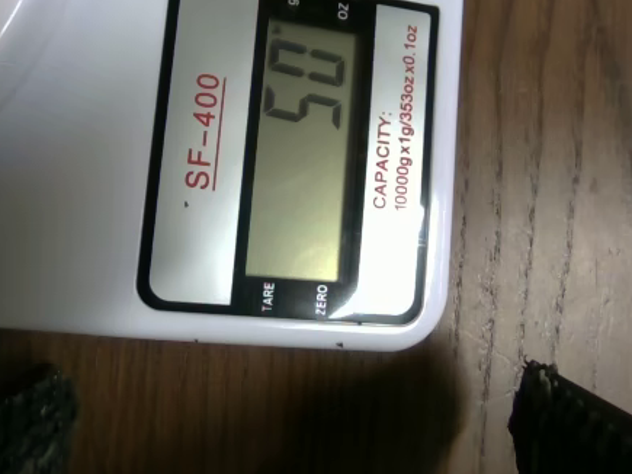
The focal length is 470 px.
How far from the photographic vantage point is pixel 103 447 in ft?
0.341

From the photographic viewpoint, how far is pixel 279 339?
9.1 centimetres

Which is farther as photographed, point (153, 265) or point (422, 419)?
point (422, 419)

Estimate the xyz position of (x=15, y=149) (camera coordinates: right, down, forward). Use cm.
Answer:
(-5.5, -1.6, 8.3)

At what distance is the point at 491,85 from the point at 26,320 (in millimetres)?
117

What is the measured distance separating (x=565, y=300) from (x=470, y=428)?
3.9 cm

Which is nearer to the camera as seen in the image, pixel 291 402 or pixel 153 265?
pixel 153 265

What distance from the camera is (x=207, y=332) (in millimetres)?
88

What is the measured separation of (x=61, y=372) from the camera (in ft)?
0.339

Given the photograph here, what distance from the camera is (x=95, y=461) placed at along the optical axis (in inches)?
4.07

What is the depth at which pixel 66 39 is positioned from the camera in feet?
0.283

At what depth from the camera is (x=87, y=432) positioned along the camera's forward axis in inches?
4.08

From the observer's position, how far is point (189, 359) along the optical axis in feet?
0.353

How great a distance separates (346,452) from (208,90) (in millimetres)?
86

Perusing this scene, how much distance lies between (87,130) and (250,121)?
0.031 metres

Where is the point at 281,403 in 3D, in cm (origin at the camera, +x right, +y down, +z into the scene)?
(-0.8, 3.8, 10.9)

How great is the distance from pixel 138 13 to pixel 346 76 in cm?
4.3

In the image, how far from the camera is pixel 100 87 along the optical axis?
87 millimetres

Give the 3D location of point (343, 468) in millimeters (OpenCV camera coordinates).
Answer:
(6, 54, 110)

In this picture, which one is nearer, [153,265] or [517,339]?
[153,265]
